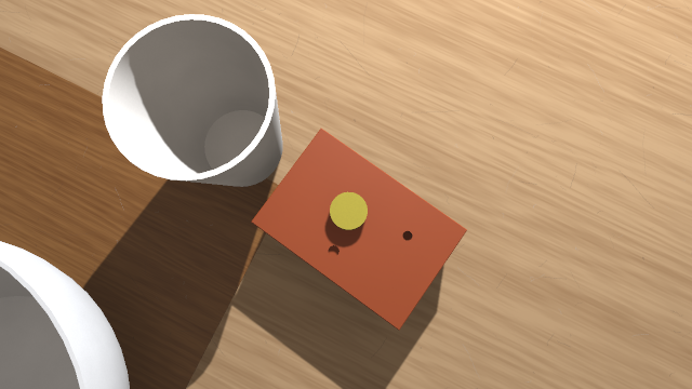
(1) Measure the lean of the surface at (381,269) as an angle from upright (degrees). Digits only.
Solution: 90
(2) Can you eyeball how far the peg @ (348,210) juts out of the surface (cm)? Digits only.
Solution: 0.9
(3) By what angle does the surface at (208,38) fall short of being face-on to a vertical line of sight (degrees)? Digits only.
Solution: 83
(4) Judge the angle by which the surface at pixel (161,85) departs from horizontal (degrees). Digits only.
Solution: 83
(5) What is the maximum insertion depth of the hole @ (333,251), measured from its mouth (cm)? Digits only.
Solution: 0.3
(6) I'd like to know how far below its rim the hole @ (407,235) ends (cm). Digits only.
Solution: 0.7
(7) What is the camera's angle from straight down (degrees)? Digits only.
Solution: 8
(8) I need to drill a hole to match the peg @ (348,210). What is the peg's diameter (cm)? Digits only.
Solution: 2.3
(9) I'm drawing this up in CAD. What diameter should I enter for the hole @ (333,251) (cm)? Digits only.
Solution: 0.7
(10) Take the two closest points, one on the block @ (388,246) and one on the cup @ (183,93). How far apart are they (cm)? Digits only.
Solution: 1.4
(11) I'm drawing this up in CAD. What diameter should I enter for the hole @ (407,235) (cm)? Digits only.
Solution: 0.6
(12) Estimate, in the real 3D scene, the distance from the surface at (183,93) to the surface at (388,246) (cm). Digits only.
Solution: 16.2
